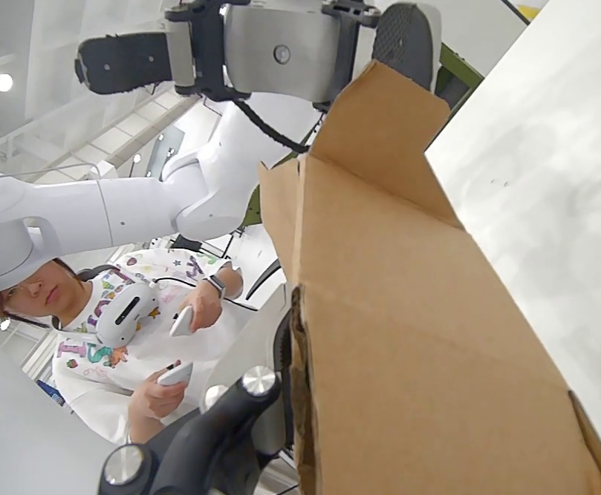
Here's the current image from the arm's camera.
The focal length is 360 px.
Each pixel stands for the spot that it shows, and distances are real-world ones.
- the spot at <498, 438> → the spot at <564, 351> length: 20 cm.
- closest between the spot at <564, 351> and the spot at <408, 44>: The spot at <408, 44>.
- the spot at <517, 220> to the spot at <119, 461> dist: 34 cm.
- far object the spot at <498, 438> vs the spot at <71, 109>: The spot at <71, 109>.
- distance to the spot at <517, 220> minus distance to the spot at <119, 461>: 24 cm.
- the spot at <280, 88> to the spot at <408, 44> straight line: 8 cm.
